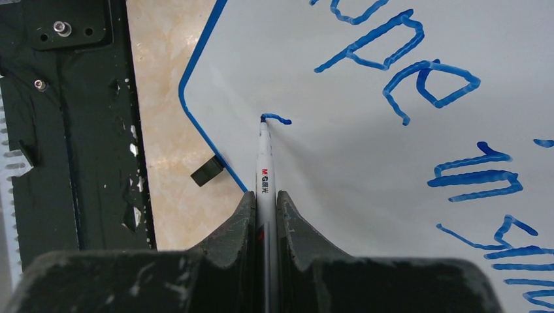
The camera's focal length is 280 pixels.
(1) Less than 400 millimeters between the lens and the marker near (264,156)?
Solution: yes
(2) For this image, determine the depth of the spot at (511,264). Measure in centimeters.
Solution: about 12.6 centimeters
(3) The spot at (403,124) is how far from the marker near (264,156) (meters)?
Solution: about 0.072 meters
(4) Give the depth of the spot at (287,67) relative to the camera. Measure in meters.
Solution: about 0.150 meters
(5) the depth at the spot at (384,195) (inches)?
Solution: about 5.9 inches
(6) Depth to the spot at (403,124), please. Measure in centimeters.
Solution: about 12.7 centimeters
